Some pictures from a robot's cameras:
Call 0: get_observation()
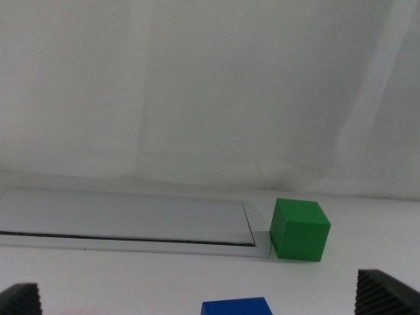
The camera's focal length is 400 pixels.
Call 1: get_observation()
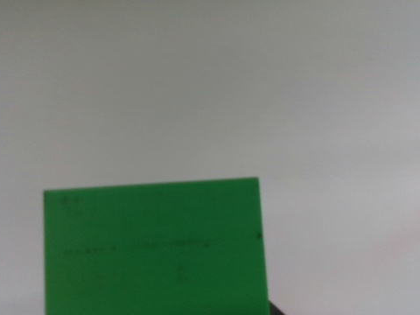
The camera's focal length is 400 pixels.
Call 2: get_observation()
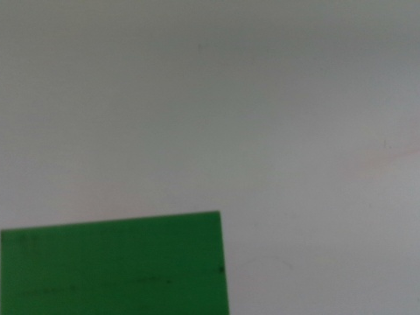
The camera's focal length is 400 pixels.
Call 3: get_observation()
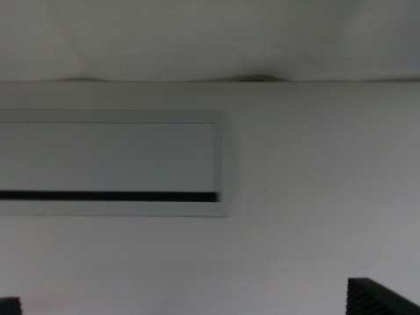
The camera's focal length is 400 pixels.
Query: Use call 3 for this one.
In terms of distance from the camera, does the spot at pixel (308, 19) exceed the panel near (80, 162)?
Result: No
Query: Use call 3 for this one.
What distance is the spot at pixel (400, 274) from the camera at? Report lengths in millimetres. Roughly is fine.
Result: The depth is 391 mm.
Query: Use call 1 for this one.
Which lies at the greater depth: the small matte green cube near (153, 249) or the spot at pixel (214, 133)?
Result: My answer is the spot at pixel (214, 133).
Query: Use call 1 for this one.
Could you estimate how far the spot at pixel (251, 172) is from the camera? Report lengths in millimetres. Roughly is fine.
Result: Roughly 315 mm.
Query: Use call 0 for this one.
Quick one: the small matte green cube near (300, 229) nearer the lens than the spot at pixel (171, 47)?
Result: Yes
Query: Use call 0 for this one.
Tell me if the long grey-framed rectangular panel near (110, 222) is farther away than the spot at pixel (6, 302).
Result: Yes
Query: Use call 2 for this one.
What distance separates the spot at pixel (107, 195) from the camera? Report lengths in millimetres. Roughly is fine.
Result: About 184 mm from the camera.
